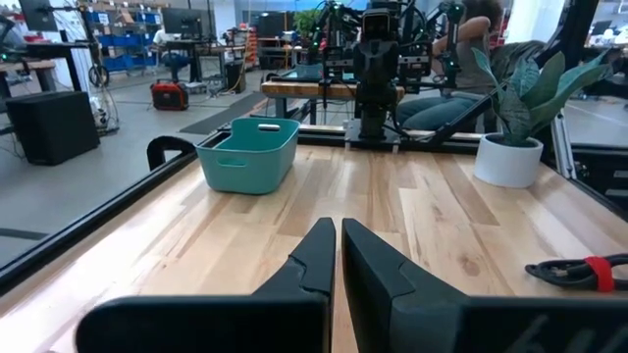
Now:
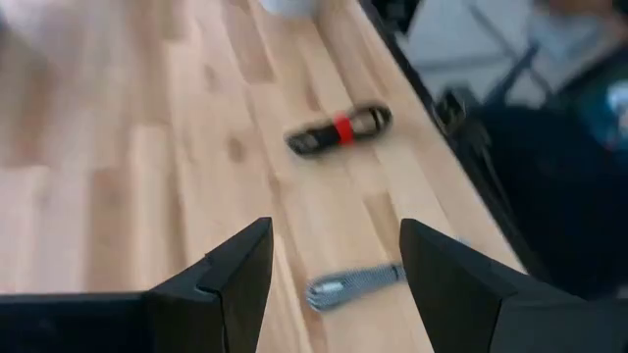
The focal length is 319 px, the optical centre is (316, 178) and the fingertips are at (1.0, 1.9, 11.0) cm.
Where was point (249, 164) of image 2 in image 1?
[483, 278]
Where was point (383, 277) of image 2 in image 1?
out of view
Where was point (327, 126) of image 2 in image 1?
[573, 263]
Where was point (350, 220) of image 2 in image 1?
out of view
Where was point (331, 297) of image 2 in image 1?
out of view
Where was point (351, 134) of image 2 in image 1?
[612, 282]
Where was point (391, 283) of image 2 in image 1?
out of view
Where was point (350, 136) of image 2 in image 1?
[611, 284]
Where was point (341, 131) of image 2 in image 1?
[600, 276]
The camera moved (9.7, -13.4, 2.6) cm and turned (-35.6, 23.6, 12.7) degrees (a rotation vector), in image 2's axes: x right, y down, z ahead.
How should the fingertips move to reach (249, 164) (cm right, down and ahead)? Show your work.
Match in image 1: (483, 278)
Lens distortion: small
Corrected for the turn = (483, 278) rotated by (35.6, -23.6, -12.7) degrees = (333, 50)
Parallax in y = 50 - 164 = -114 px
Pixels from centre = 50 - 178 = -128 px
Depth = (focal length · move down - pixels from centre · move ahead) / parallax = (319 · (-13.4) - (-128) · 2.6) / (-114) = (-4274.6 - (-332.8)) / (-114) = -3941.8 / (-114) = 34.6 cm
Right of the camera = (x - centre x) · depth / focal length = (249 - 316) · 34.6 / 319 = -7.3 cm
Down from the camera = (y - centre y) · depth / focal length = (164 - 178) · 34.6 / 319 = -1.5 cm
Offset = (right, down, depth) - fingertips = (-7.3, -1.5, 34.6) - (1.0, 1.9, 11.0) = (-8.3, -3.4, 23.6) cm
Between the fingers? no
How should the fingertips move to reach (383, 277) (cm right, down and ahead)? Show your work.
Match in image 1: out of view, so can't triangulate
Estimated depth ≈ 29.0 cm
Right of the camera = (x - centre x) · depth / focal length = (383 - 316) · 29.0 / 319 = 6.1 cm
Down from the camera = (y - centre y) · depth / focal length = (277 - 178) · 29.0 / 319 = 9.0 cm
Offset = (right, down, depth) - fingertips = (6.1, 9.0, 29.0) - (1.0, 1.9, 11.0) = (5.1, 7.1, 18.0) cm
Between the fingers? no
